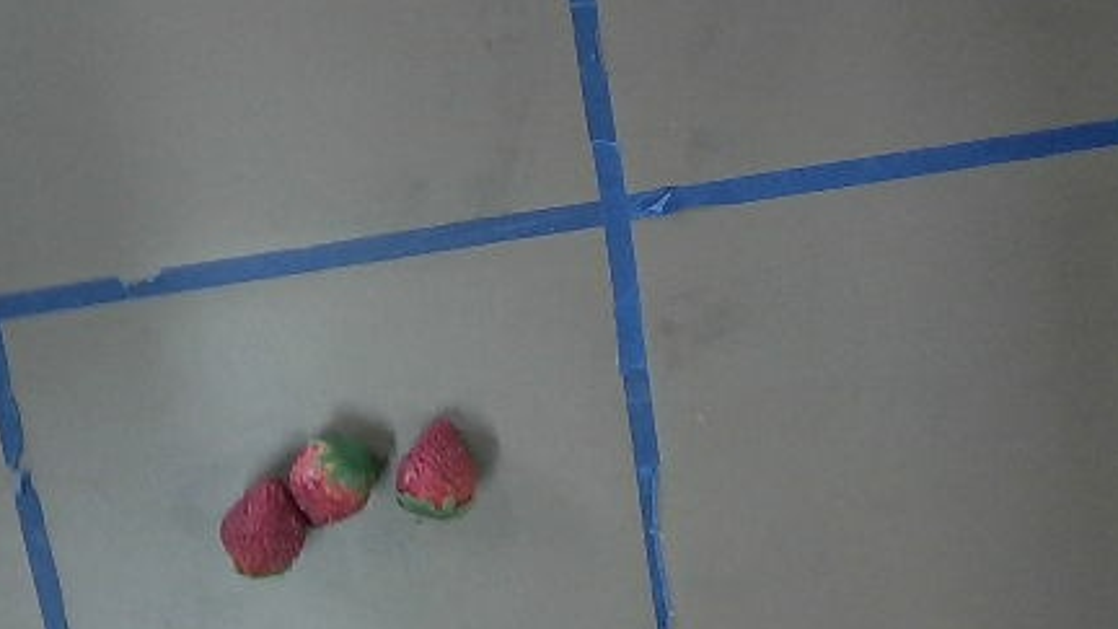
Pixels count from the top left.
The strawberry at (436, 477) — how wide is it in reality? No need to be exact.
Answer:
Around 3cm across.
